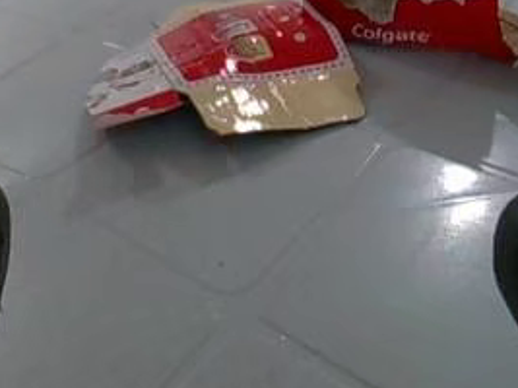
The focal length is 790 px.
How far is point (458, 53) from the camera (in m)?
0.36
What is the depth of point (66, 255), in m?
0.28
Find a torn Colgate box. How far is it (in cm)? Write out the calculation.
Position in the image: (259, 66)
Opposite edges: (101, 76), (349, 60)
Apparent span = √((349 - 101)² + (76 - 60)²) = 249 px
True span ≈ 12.0 cm
Depth = focal length · true span / apparent span = 790 · 12.0 / 249 = 38.1 cm
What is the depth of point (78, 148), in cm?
34.5
